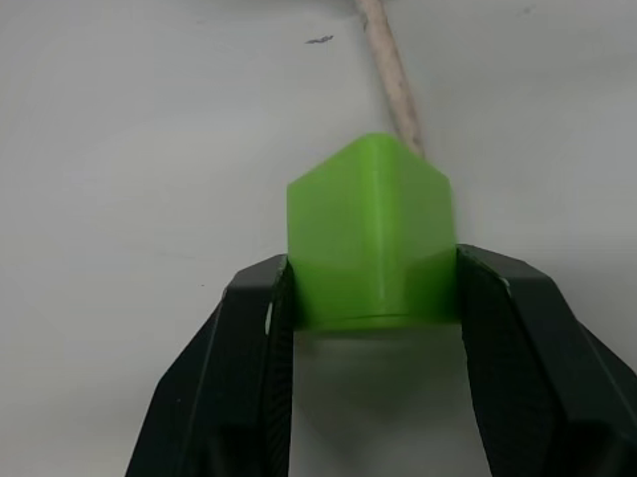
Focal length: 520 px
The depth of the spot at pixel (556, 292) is 3 in.
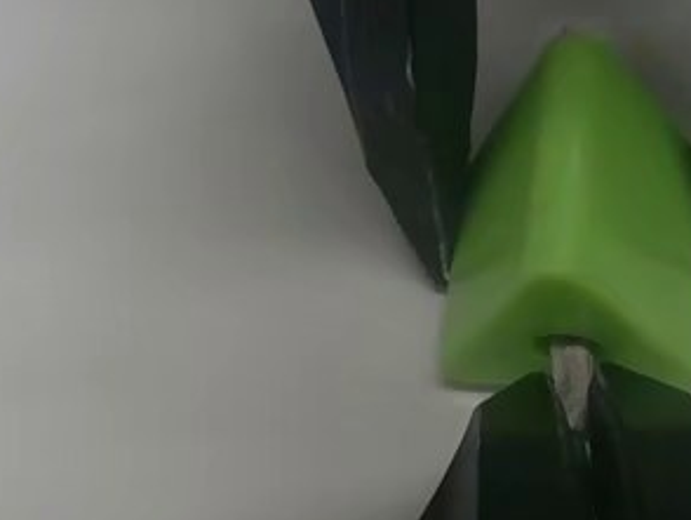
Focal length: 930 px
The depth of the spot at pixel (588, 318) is 4 in.
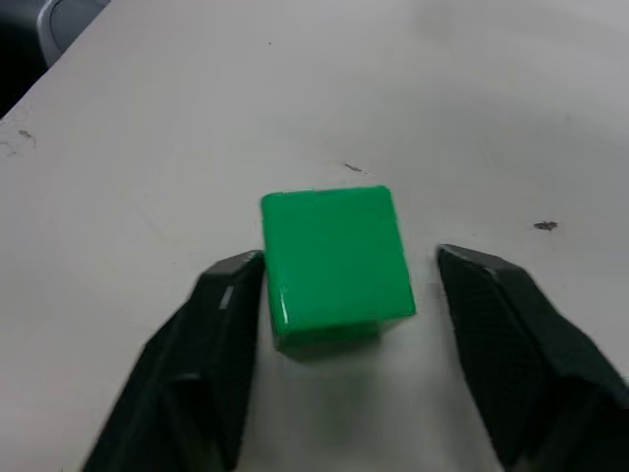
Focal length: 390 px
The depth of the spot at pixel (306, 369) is 4 in.
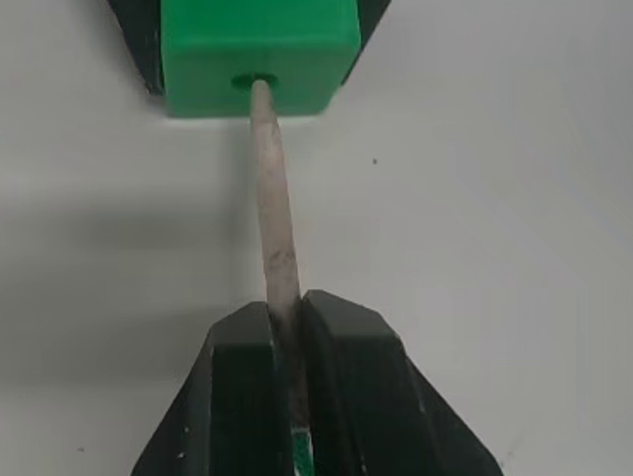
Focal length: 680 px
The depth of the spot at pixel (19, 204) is 4 in.
